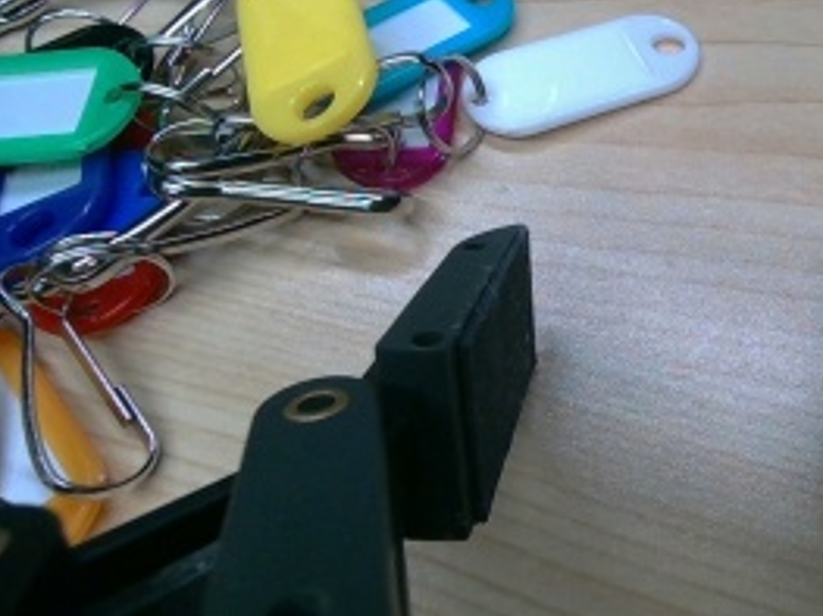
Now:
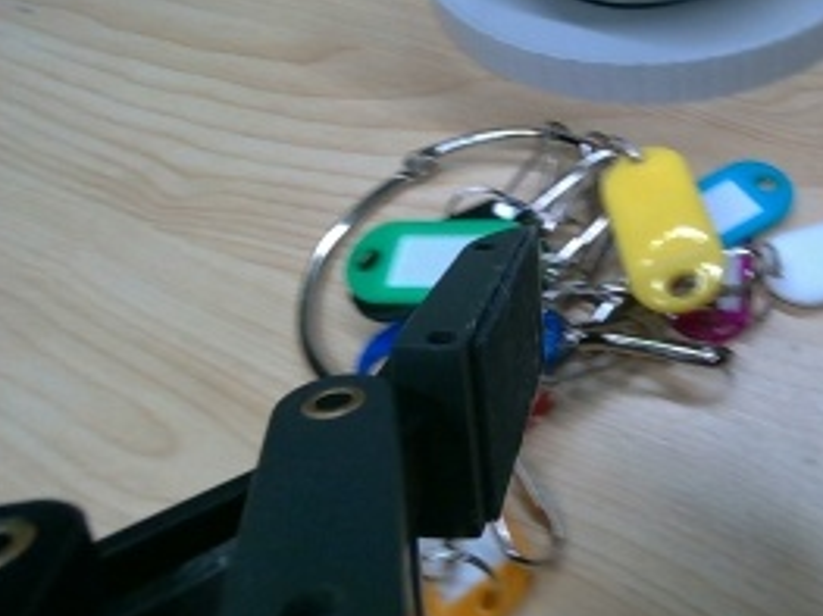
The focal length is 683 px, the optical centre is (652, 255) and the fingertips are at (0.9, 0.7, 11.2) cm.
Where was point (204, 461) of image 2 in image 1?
out of view
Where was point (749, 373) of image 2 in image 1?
[439, 223]
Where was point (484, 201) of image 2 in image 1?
[79, 28]
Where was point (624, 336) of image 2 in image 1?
[254, 183]
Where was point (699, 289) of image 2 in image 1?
[335, 108]
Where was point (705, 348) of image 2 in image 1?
[373, 194]
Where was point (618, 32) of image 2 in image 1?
out of view
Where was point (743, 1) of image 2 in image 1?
out of view
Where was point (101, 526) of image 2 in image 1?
out of view
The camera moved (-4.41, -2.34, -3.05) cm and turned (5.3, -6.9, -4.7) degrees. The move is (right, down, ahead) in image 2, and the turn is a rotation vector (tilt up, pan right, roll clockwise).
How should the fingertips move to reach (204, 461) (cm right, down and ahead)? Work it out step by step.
In image 1: out of view, so can't triangulate
Depth by eye ≈ 14.9 cm
Right of the camera = (x - centre x) · depth / focal length = (204 - 652) · 14.9 / 683 = -9.8 cm
Down from the camera = (y - centre y) · depth / focal length = (461 - 255) · 14.9 / 683 = 4.5 cm
From the fingertips = (right, down, depth) - fingertips = (-9.8, 4.5, 14.9) - (0.9, 0.7, 11.2) = (-10.7, 3.8, 3.7) cm
Would the fingertips close on that exact spot? no
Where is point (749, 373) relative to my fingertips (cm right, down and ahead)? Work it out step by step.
In image 1: (439, 223)
Lens distortion: small
Corrected for the turn = (439, 223) rotated by (-5.3, 6.9, 4.7) degrees = (527, 273)
Disparity in x = 527 - 749 = -222 px
Pixels from centre = 527 - 652 = -125 px
Depth = (focal length · move right - pixels from centre · move ahead) / disparity = (683 · (-4.41) - (-125) · (-3.05)) / (-222) = (-3012.03 - 381.25) / (-222) = -3393.28 / (-222) = 15.3 cm
Right of the camera = (x - centre x) · depth / focal length = (749 - 652) · 15.3 / 683 = 2.2 cm
Down from the camera = (y - centre y) · depth / focal length = (373 - 255) · 15.3 / 683 = 2.6 cm
From the fingertips = (right, down, depth) - fingertips = (2.2, 2.6, 15.3) - (0.9, 0.7, 11.2) = (1.3, 1.9, 4.1) cm
Would the fingertips close on that exact spot? no
